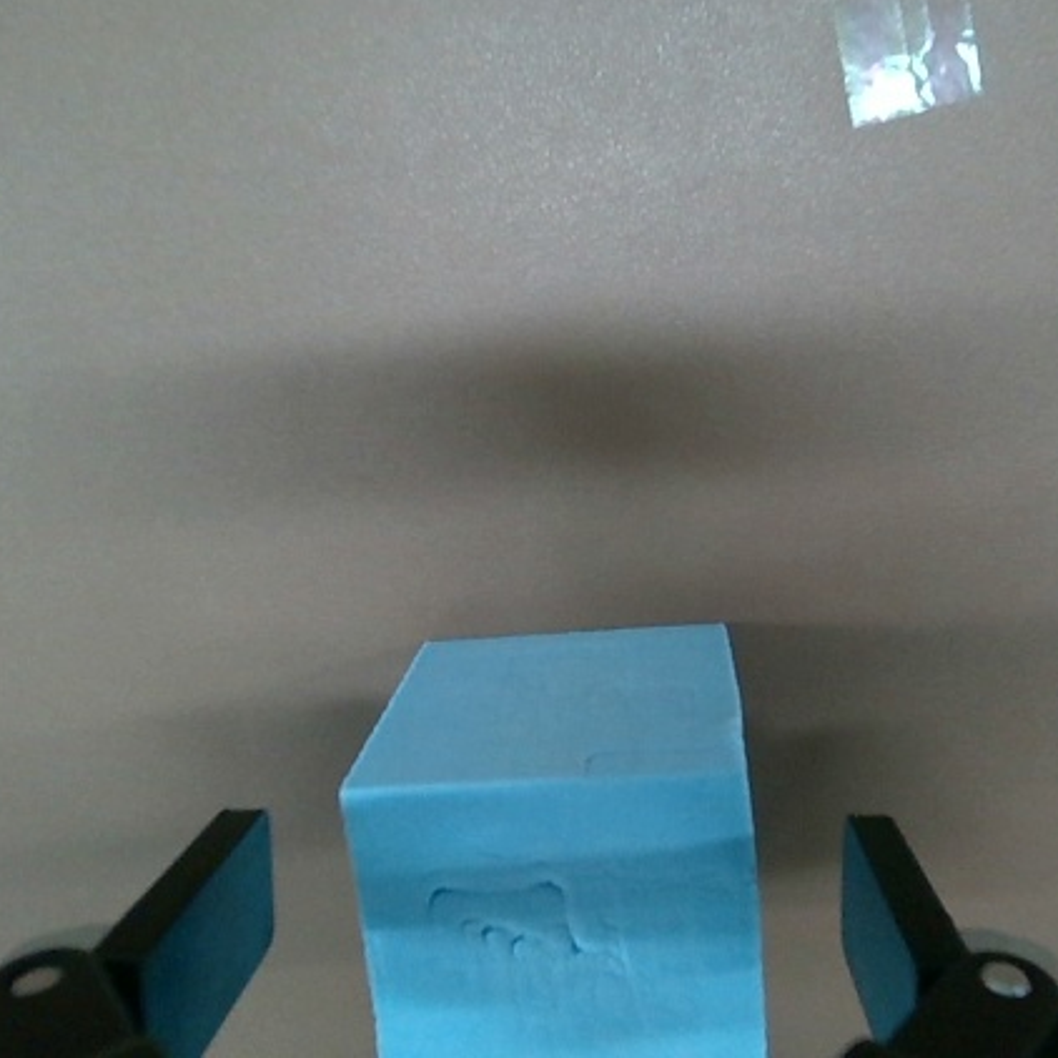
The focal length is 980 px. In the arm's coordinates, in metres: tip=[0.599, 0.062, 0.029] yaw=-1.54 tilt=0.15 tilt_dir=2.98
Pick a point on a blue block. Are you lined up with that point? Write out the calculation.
Blue block: at (545, 793)
Where the gripper would land: (561, 834)
Gap right in the image ≈ 0.001 m
Gap up in the image ≈ 0.021 m
Image right, in the arm's axes = (cos(yaw), sin(yaw)) = (cos(-1.54), sin(-1.54)) = (0.031, -1.000)
Image up, in the arm's axes = (-sin(yaw), cos(yaw)) = (1.000, 0.031)
Move = gap right × image right + gap up × image up = 0.001 × (0.031, -1.000) + 0.021 × (1.000, 0.031) = (0.021, 0.000) m
New position = tip + move = (0.599, 0.062) + (0.021, 0.000) = (0.620, 0.062) m
Distance to move = √(0.021² + 0.000²) = 0.021 m
Lined up (within 0.02 m)? 0.021 ≥ 0.02, so no
